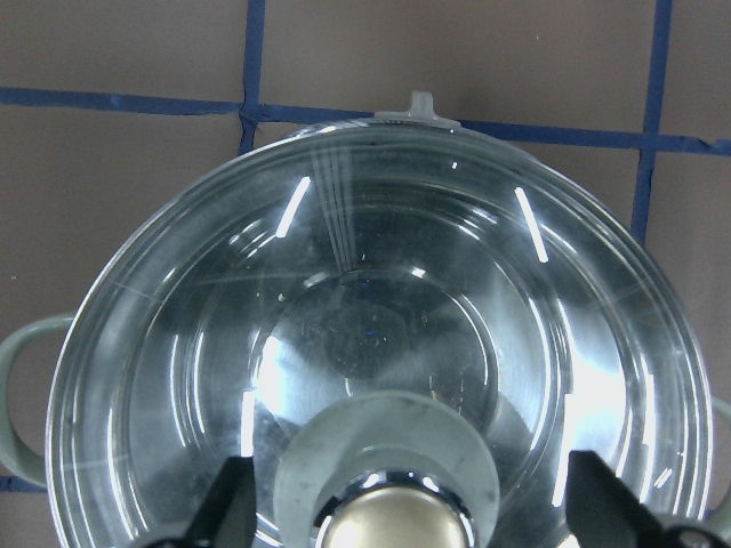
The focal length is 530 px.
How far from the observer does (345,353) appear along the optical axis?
0.760 ft

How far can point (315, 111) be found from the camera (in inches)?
12.34

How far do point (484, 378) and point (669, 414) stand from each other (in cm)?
7.4

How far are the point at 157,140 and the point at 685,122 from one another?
317 mm

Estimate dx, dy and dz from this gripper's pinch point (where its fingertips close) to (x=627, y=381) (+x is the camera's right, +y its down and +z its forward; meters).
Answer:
(0.088, -0.016, 0.043)

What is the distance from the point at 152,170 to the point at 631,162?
0.942 feet

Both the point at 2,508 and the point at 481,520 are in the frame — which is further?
the point at 2,508

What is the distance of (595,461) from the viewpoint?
135 mm

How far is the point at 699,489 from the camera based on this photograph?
7.64 inches

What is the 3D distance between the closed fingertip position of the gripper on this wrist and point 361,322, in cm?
8.0

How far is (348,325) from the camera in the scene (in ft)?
0.752

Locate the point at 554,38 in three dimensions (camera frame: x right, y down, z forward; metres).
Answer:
(0.110, -0.140, 0.314)

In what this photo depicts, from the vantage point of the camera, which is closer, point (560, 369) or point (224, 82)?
point (560, 369)

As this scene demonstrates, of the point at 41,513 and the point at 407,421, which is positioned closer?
the point at 407,421

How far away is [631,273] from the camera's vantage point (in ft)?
0.622

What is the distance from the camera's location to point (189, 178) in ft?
1.035

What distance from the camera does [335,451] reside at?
0.507 ft

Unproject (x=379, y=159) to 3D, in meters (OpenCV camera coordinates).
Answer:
(0.004, -0.041, 0.191)

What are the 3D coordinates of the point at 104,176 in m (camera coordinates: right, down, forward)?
(-0.156, -0.058, 0.315)

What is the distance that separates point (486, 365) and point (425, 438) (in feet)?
0.312

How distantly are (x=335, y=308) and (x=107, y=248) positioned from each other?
0.171m

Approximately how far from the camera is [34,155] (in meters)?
0.313

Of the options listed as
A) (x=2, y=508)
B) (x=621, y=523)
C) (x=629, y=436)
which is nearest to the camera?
(x=621, y=523)

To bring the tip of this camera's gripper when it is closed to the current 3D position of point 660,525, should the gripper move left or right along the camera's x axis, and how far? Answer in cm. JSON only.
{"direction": "right", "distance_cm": 4.9}

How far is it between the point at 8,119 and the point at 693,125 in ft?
1.340

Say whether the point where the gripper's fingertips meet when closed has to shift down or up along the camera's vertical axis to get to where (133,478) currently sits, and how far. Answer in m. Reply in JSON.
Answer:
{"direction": "down", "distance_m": 0.019}

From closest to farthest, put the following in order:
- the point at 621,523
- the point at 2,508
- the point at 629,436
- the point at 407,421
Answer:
the point at 621,523
the point at 407,421
the point at 629,436
the point at 2,508
